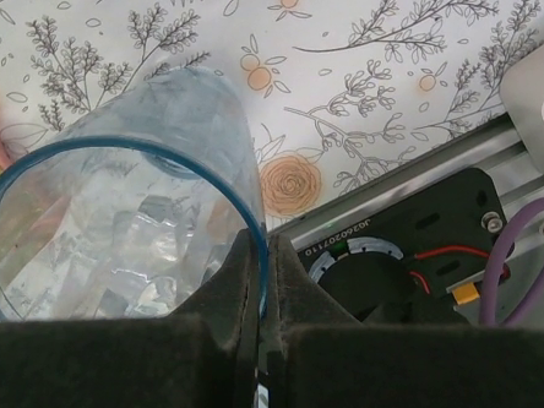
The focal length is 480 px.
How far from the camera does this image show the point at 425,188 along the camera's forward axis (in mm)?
293

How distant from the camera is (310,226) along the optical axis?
296 millimetres

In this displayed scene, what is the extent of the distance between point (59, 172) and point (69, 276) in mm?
35

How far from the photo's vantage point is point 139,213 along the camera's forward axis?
0.184m

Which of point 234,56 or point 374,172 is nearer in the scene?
point 234,56

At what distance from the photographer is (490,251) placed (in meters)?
0.310

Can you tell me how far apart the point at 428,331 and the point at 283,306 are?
56mm

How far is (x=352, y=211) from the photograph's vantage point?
29.3 cm

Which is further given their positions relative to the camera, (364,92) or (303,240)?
(303,240)

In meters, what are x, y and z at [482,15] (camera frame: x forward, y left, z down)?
(0.251, -0.112, -0.101)

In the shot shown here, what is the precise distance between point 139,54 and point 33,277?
0.440 feet

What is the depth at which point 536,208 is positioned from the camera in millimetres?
286

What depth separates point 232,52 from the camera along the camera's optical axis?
0.247 m

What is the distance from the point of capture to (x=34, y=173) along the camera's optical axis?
0.476 ft

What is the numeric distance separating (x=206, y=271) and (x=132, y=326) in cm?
14.2

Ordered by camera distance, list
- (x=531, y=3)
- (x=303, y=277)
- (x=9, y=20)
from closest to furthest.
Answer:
(x=303, y=277) → (x=9, y=20) → (x=531, y=3)

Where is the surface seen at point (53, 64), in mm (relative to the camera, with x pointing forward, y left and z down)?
(241, 111, -71)

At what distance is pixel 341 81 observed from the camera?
26.0 cm

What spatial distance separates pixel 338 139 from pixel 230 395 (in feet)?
0.765

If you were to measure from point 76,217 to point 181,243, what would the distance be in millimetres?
39

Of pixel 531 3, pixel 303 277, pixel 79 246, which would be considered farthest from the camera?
pixel 531 3

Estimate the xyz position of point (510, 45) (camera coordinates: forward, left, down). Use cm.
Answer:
(26.0, -13.1, -8.7)

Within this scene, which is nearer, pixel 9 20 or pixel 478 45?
pixel 9 20
